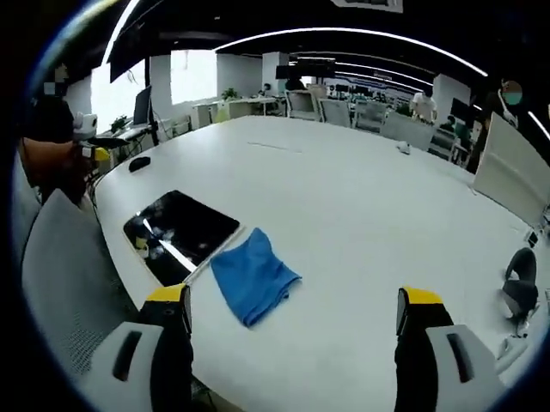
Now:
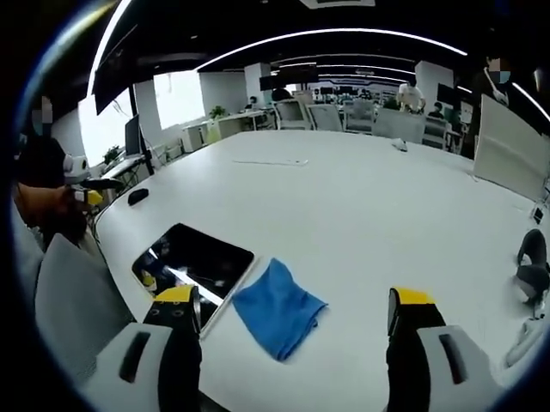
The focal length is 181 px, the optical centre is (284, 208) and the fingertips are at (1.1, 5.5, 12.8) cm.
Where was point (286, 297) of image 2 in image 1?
[262, 265]
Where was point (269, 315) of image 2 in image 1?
[243, 280]
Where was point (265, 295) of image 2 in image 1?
[242, 260]
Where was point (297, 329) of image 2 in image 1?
[268, 297]
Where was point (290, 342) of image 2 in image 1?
[258, 309]
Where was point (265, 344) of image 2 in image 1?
[234, 308]
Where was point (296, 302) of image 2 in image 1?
[271, 272]
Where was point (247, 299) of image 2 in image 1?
[225, 262]
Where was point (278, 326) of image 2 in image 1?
[249, 292]
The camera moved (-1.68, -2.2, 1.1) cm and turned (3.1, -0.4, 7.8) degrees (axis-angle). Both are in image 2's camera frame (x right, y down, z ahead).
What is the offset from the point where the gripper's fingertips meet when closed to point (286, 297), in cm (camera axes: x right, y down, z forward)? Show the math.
Same point in image 1: (262, 265)
Lens distortion: too large to triangulate
Depth by eye ≈ 19.3 cm
Right of the camera ≈ 0.2 cm
Down from the camera ≈ 10.4 cm
From the fingertips = (right, down, depth) - fingertips = (0.2, 10.4, 19.3) - (1.1, 5.5, 12.8) = (-0.9, 4.9, 6.5) cm
Between the fingers? no
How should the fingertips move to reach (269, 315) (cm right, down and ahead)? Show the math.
Same point in image 1: (243, 280)
Lens distortion: too large to triangulate
Depth by eye ≈ 17.9 cm
Right of the camera ≈ -1.7 cm
Down from the camera ≈ 12.1 cm
From the fingertips = (right, down, depth) - fingertips = (-1.7, 12.1, 17.9) - (1.1, 5.5, 12.8) = (-2.8, 6.6, 5.1) cm
Between the fingers? no
